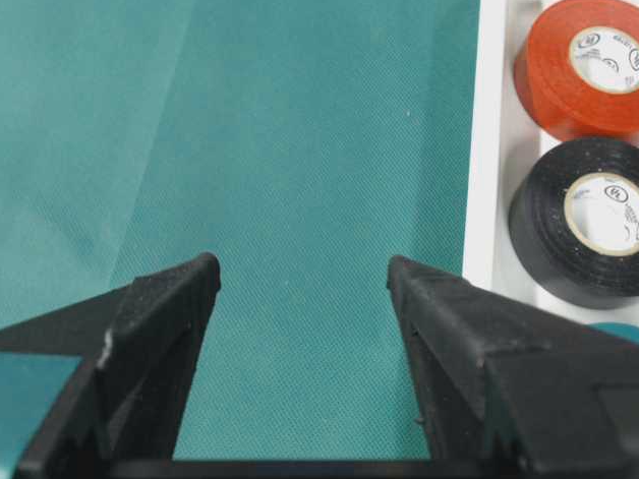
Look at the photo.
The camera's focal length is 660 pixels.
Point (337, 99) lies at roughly 30 centimeters from the camera.
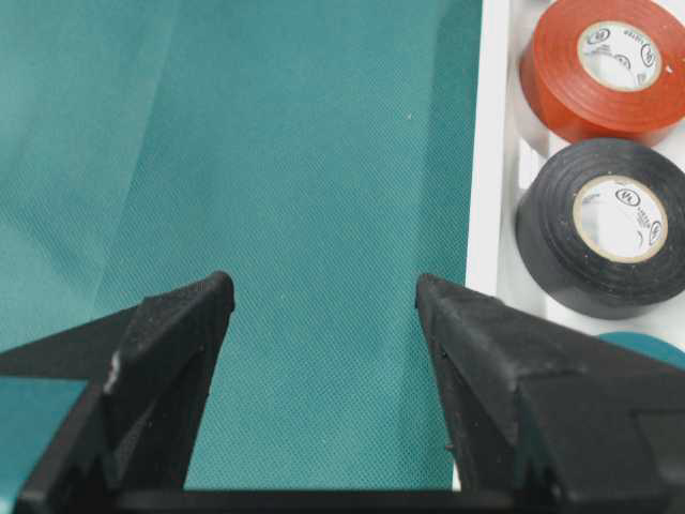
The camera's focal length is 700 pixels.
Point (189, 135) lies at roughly 29 centimeters from the camera.
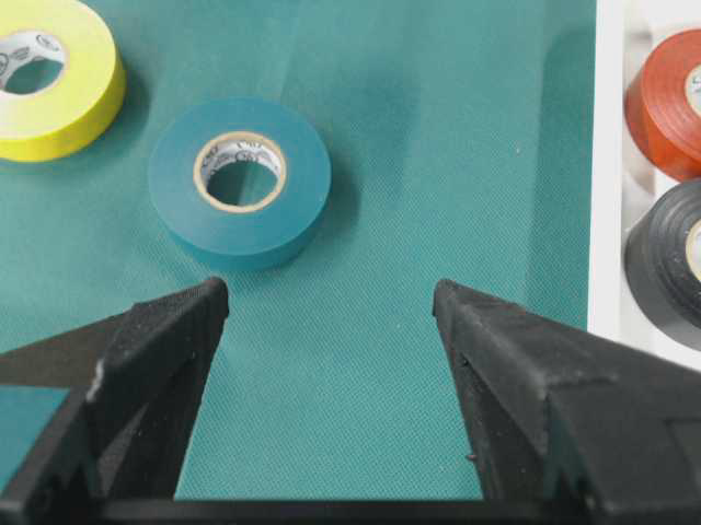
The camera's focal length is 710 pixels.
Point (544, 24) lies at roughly 34 centimeters from the camera.
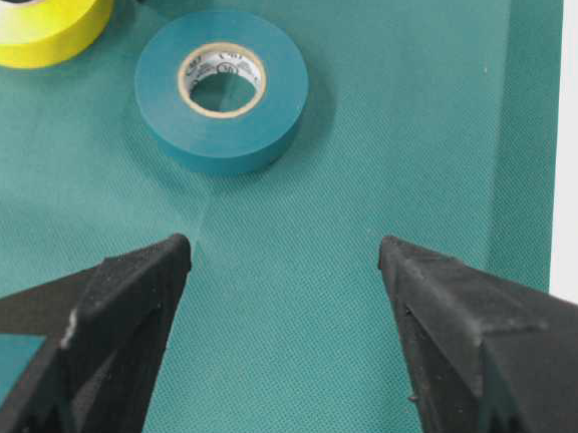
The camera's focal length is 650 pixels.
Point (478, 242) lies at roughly 27 centimeters from the camera.
